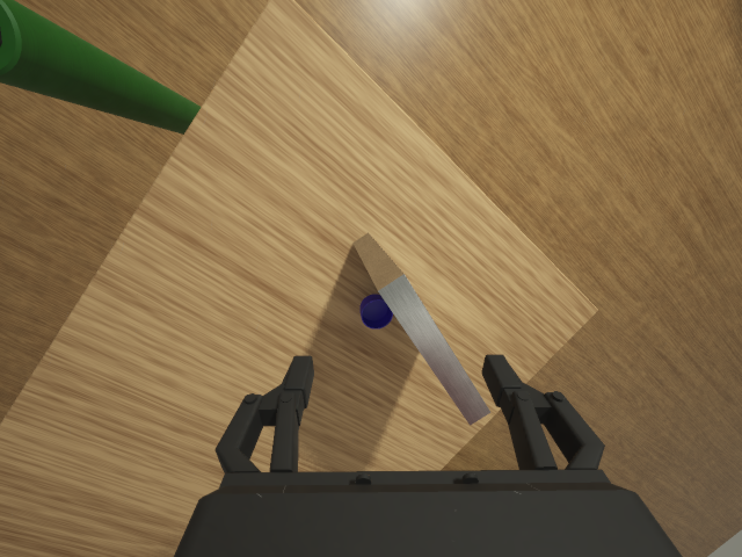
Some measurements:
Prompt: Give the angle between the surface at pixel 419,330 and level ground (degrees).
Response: 0

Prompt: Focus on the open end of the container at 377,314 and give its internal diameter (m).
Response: 0.048

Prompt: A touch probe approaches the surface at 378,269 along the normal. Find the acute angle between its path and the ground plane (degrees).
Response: 0

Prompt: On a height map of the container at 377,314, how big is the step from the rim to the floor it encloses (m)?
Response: 0.025

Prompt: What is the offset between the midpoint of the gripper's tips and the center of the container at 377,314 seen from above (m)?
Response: 0.129

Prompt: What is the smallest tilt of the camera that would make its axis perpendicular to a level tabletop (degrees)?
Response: 21

